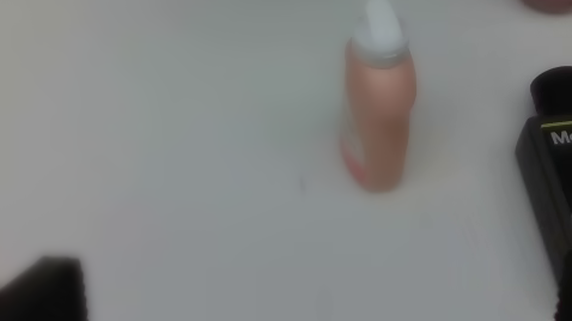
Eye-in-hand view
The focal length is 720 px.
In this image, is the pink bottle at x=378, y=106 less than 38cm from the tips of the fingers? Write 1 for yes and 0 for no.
1
